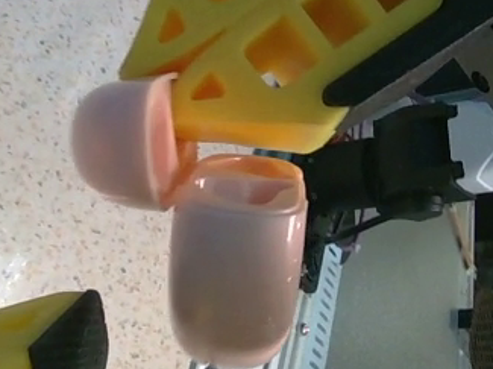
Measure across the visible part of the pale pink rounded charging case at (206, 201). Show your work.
Real size ≈ 5.0 cm
Edges: (136, 81), (286, 337)
Size in the image = √((286 − 136)² + (337 − 81)²) = 297 px
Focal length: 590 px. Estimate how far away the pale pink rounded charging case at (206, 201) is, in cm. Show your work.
Depth = focal length × real size / size in the image = 590 × 5.0 / 297 = 9.9 cm
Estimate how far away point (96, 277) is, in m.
0.324
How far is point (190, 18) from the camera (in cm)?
10.6
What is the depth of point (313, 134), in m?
0.103
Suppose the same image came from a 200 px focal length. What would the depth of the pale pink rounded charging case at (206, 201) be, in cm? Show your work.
Depth = focal length × real size / size in the image = 200 × 5.0 / 297 = 3.4 cm
